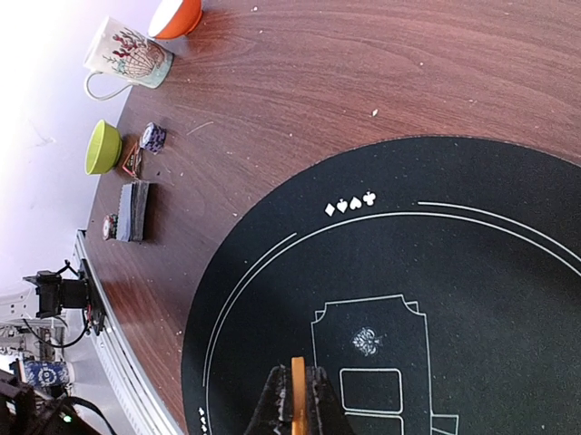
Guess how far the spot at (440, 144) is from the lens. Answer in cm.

18.2 centimetres

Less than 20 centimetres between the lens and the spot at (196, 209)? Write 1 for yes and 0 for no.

0

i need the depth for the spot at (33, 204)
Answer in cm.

56.0 centimetres

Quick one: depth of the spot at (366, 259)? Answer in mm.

204 millimetres

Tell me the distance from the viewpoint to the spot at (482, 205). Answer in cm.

16.2 centimetres

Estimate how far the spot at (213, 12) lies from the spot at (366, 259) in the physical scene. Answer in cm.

44.6 centimetres

